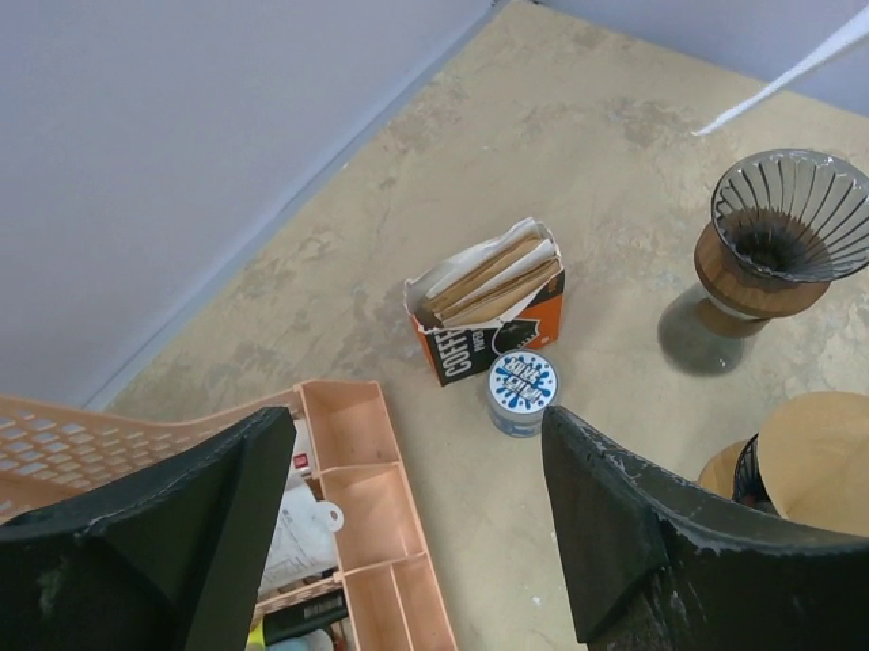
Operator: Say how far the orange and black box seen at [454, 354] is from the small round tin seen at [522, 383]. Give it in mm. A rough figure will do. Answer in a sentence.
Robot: Measured in 3D, the distance from the orange and black box seen at [454, 354] to the small round tin seen at [522, 383] is 69 mm.
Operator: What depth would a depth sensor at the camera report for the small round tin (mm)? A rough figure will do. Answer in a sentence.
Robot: The camera sees the small round tin at a depth of 467 mm.
